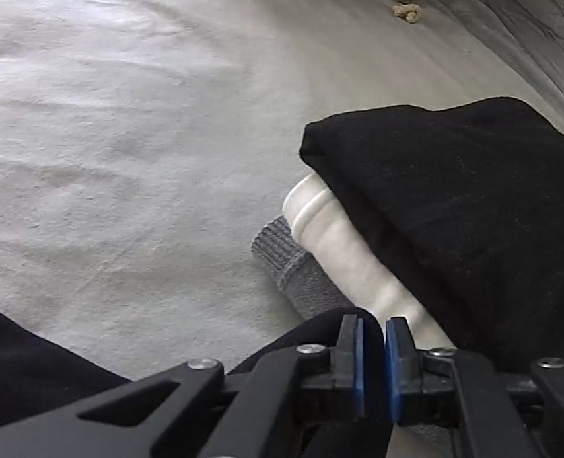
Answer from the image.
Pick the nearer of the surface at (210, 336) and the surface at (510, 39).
surface at (210, 336)
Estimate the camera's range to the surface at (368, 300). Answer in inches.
7.7
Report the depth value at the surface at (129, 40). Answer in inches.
14.6
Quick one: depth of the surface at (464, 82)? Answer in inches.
17.9
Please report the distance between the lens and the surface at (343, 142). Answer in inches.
8.1
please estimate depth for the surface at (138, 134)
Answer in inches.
11.9
